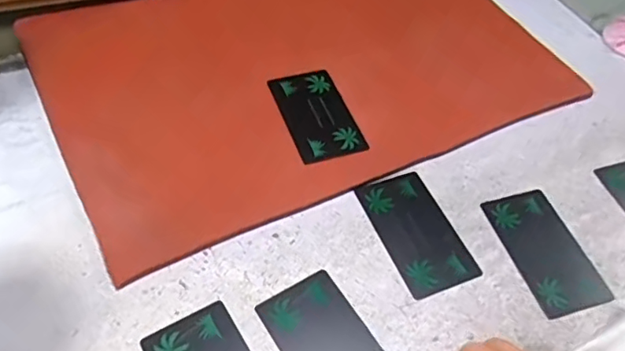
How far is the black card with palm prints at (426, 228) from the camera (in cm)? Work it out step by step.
Endpoints: (386, 179), (449, 288)
Actual span ≈ 8.1 cm
Span in pixels = sqrt((449 - 386)^2 + (288 - 179)^2) = 126 px
Focal length ≈ 560 px
Distance = focal length * actual span / span in pixels = 560 * 8.1 / 126 = 36.0 cm
